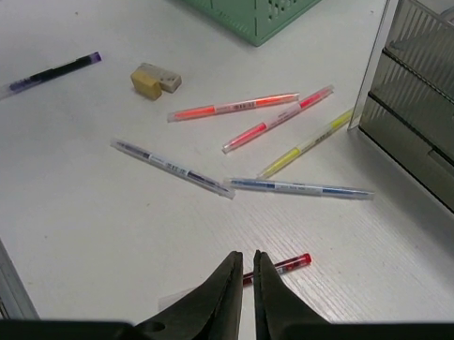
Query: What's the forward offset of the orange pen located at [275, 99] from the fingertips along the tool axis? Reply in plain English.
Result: In the pointing direction, the distance still to close between the jaws and the orange pen located at [275, 99] is 29.5 cm.
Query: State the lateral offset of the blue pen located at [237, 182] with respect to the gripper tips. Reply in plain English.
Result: Centering the tool tip on the blue pen located at [237, 182] calls for a sideways translation of 2.2 cm to the left.
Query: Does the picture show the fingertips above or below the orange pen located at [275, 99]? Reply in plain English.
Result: In the picture, the fingertips are below the orange pen located at [275, 99].
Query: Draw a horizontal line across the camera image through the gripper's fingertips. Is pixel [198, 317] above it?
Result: No.
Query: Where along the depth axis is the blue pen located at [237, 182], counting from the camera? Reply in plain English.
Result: The range from the camera to the blue pen located at [237, 182] is 37.7 cm.
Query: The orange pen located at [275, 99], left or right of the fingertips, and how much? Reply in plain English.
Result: I need to move sideways to line up with the orange pen located at [275, 99], and the move is 1.7 cm to the right.
